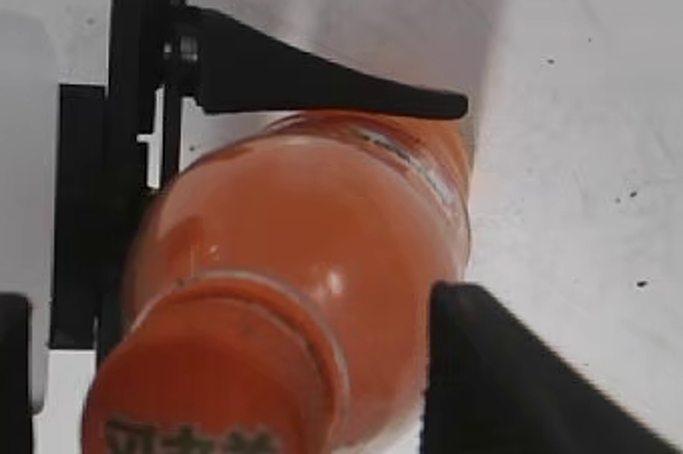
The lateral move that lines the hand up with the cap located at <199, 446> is 0.4 cm left.
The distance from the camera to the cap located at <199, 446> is 11.2 cm.
